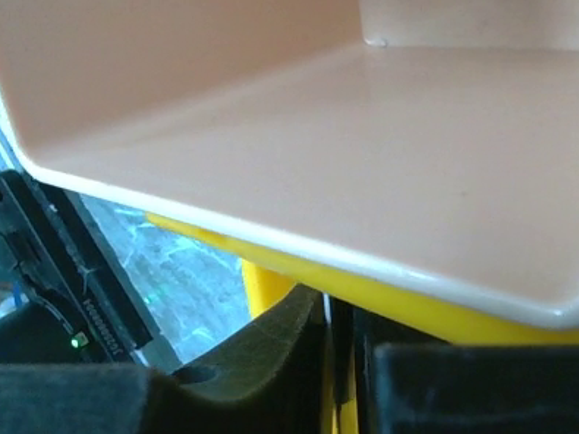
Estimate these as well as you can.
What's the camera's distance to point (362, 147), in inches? 3.0 in.
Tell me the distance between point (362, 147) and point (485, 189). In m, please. 0.021 m.
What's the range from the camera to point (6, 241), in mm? 365 mm.
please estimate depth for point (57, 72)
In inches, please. 3.5 in.
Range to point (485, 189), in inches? 2.3 in.
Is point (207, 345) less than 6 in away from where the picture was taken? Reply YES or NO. NO.
